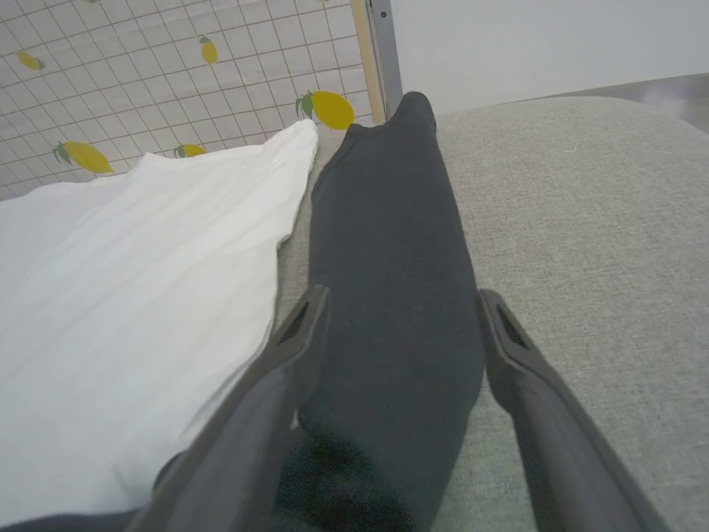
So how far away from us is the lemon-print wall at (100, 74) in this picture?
28.3 in

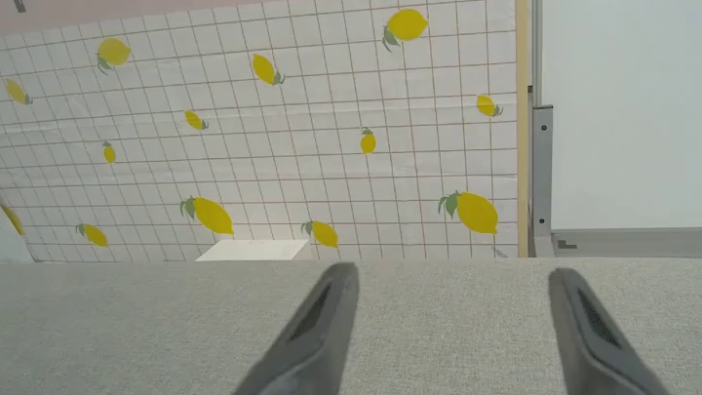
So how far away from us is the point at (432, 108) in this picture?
33.2 in

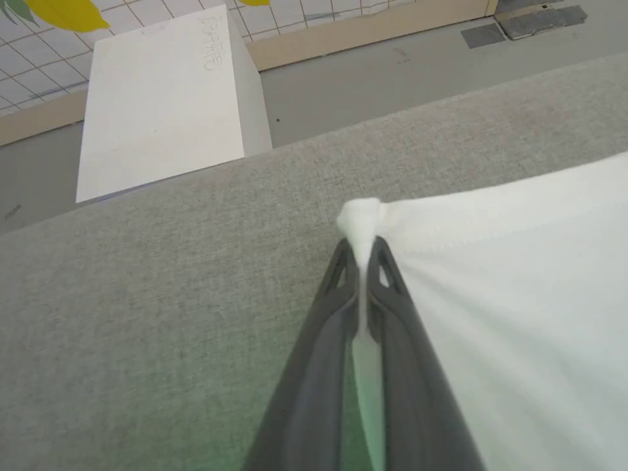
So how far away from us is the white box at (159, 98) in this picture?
17.5 in

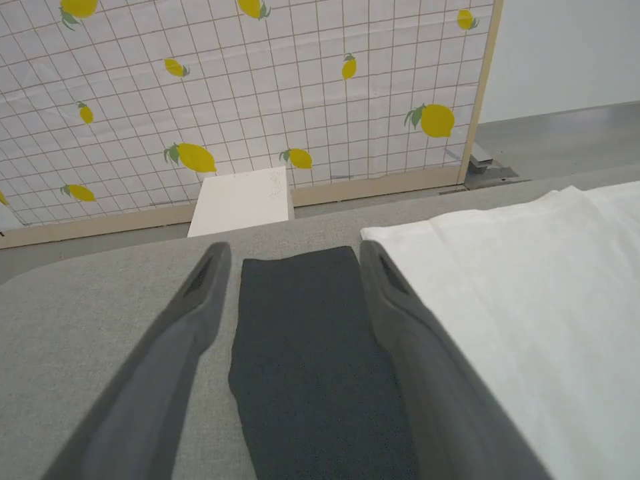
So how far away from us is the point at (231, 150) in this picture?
29.9 in

